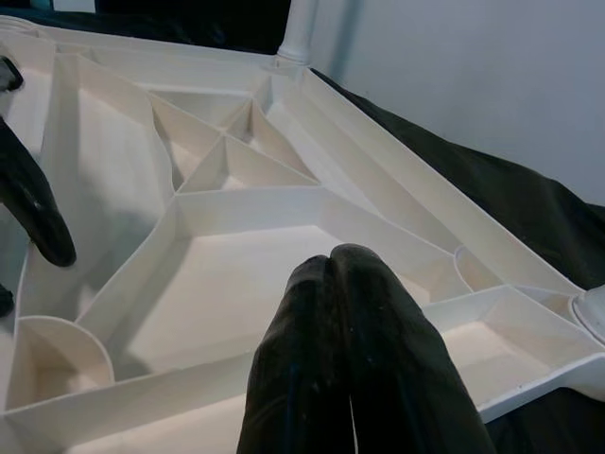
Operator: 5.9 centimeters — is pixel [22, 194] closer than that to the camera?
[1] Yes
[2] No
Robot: 2
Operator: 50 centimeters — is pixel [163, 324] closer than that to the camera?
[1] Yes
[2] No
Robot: 1
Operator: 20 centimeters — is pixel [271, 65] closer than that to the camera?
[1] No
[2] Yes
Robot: 1
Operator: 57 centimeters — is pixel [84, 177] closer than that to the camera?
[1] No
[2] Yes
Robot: 2
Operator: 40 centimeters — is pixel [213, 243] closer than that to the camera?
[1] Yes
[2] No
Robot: 1
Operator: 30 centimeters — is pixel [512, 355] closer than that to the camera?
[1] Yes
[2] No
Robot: 1
